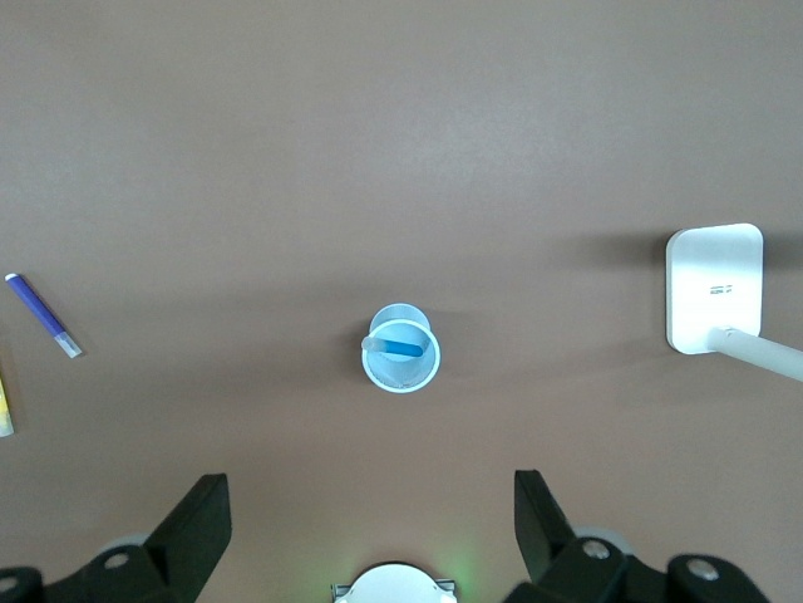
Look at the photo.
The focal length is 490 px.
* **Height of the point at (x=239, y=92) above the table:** 0.0 inches
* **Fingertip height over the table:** 19.3 inches
